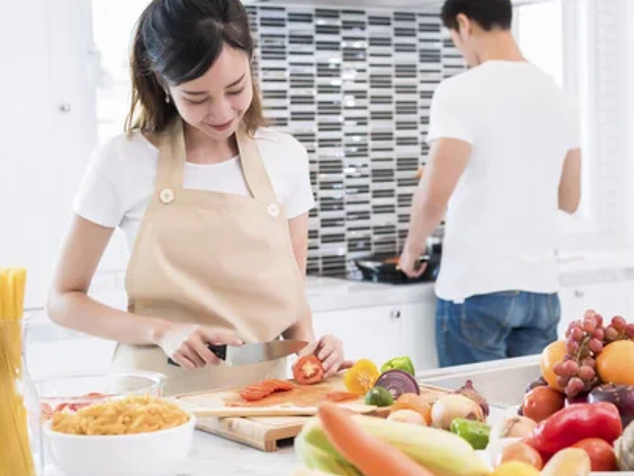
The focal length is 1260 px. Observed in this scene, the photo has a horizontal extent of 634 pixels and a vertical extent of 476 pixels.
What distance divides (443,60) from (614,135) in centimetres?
90

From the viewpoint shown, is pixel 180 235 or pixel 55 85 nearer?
pixel 180 235

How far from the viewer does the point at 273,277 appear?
2425 mm

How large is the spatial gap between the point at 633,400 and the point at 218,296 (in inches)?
37.7

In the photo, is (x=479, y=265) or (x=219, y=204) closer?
(x=219, y=204)

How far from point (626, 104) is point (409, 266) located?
169 cm

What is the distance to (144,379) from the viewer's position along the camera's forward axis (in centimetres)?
180

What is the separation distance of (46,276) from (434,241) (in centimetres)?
130

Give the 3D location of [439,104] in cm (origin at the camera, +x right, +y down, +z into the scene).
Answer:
(34, -37, 348)

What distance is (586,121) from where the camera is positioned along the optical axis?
5.07 meters

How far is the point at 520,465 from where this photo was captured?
48.2 inches

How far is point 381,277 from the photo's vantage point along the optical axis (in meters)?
4.03

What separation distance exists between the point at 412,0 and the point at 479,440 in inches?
112

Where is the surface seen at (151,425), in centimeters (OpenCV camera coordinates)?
(-21, 24, 160)

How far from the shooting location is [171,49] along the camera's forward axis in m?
2.24

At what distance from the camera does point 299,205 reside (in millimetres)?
2547

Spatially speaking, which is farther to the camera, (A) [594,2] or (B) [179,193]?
(A) [594,2]

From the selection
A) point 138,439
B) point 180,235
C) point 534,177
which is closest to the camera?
point 138,439

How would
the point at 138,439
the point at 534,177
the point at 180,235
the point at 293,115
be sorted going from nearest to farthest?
the point at 138,439 → the point at 180,235 → the point at 534,177 → the point at 293,115

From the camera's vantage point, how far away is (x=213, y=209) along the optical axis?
240 cm

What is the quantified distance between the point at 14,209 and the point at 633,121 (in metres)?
2.60

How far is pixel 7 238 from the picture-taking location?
12.0 ft

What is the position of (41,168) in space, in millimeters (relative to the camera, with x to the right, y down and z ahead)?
(-805, -204, 3720)
